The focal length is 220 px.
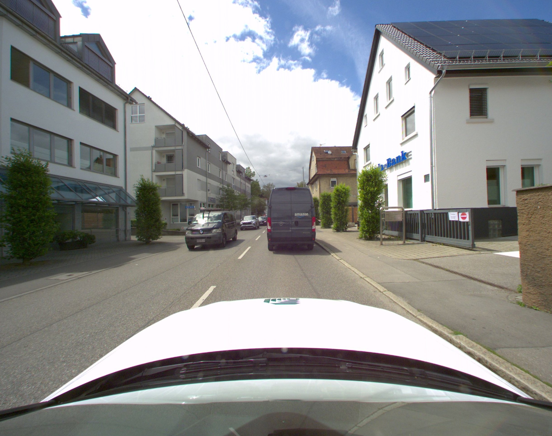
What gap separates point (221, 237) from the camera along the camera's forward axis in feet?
35.9

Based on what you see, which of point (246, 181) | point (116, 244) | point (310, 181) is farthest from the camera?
point (246, 181)

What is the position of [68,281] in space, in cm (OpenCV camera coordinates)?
(-554, 166, 594)

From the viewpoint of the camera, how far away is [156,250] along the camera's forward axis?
434 inches

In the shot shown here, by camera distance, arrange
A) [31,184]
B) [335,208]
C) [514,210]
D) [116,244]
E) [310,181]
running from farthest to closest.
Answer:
[310,181] > [335,208] > [116,244] > [31,184] > [514,210]

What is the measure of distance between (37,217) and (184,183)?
17.9 metres

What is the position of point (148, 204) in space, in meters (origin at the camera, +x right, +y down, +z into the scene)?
(-7.68, -0.83, 13.28)

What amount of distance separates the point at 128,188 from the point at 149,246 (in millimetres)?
6685

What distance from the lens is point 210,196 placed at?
31.4m

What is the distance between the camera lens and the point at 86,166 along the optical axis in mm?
13385

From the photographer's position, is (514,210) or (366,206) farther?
(366,206)

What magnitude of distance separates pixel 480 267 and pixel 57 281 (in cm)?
1095

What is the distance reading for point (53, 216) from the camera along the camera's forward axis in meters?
8.05

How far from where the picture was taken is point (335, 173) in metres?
35.3

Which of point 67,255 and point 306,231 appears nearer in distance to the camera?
point 306,231

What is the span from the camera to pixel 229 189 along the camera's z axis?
3332 cm

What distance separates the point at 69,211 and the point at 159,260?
11600 millimetres

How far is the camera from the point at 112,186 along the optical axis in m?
15.0

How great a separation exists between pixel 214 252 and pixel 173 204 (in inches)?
857

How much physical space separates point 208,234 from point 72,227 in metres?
8.25

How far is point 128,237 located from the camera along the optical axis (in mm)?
16280

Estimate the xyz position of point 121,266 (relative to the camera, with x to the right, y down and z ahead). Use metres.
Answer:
(-5.30, 1.65, 7.62)

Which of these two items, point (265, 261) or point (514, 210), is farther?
point (265, 261)
